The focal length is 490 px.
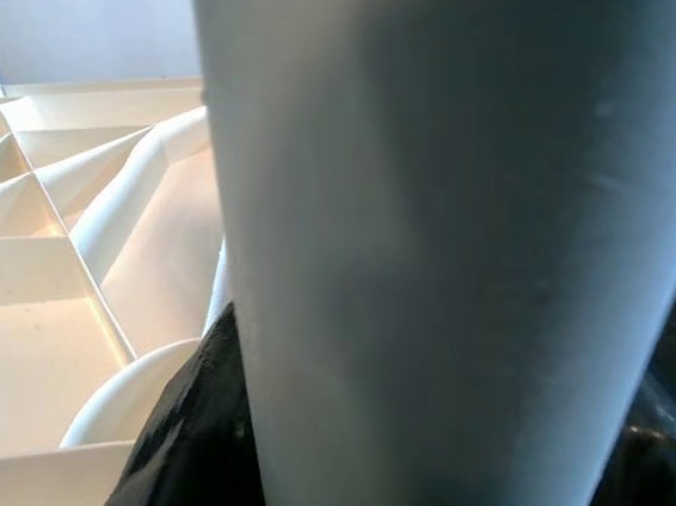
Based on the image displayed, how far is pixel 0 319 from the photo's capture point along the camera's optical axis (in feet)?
0.744

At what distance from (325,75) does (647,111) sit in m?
0.031

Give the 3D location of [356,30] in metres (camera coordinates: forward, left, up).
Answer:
(0.043, -0.002, 0.020)

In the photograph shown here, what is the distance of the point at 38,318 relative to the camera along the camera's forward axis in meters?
0.226

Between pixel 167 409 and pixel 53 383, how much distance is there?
158mm

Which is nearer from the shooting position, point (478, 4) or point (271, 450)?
point (478, 4)

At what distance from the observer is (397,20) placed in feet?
0.136

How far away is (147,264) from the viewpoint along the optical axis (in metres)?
0.261

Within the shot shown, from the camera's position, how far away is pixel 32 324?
222mm

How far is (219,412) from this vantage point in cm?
6.1

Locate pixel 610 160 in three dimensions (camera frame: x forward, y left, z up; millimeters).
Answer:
(45, -26, 9)

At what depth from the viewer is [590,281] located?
0.166 ft

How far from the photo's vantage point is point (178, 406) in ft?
0.208

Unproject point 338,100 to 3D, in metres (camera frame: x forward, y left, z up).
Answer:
(0.046, 0.000, 0.015)

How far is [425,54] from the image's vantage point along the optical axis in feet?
0.136

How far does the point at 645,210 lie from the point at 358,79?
0.034m
